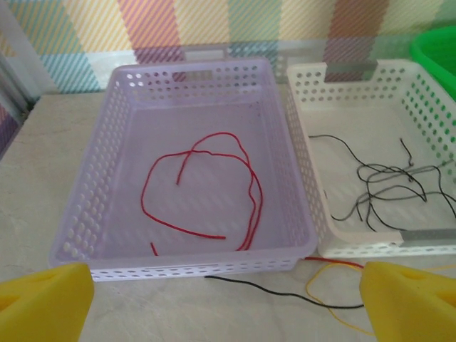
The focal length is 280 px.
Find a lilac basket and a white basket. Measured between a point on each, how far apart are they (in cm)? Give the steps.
Lilac basket: at (92, 206), depth ≈ 34.0 cm
White basket: at (313, 178), depth ≈ 31.0 cm
Gap across the image ≈ 26.2 cm
Depth gap = 34.0 − 31.0 = 3.0 cm
Straight-line distance = √(gap across the image² + depth gap²) = √(26.2² + 3.0²) = 26.4 cm
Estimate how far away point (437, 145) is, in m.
0.389
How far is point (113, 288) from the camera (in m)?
0.320
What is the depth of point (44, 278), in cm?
7.8
